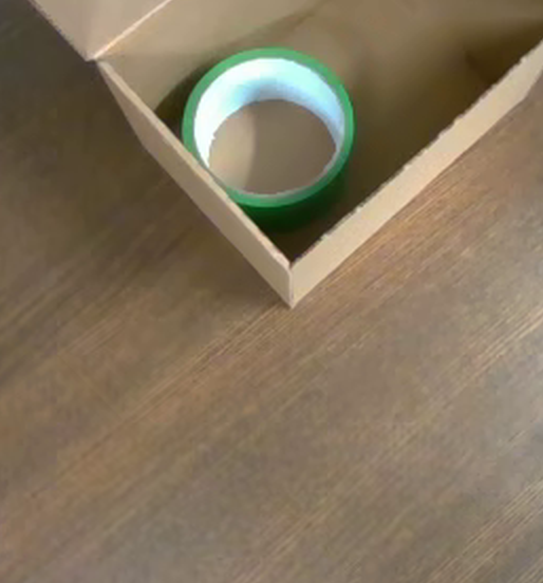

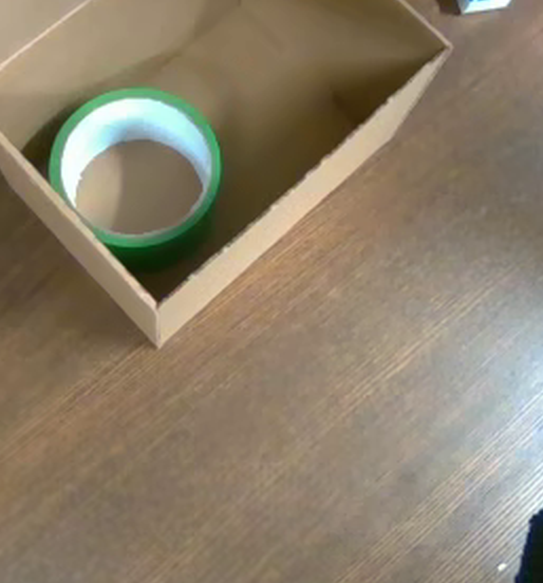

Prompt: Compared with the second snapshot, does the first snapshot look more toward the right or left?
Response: left

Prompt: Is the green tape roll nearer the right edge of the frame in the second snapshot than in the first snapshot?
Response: no

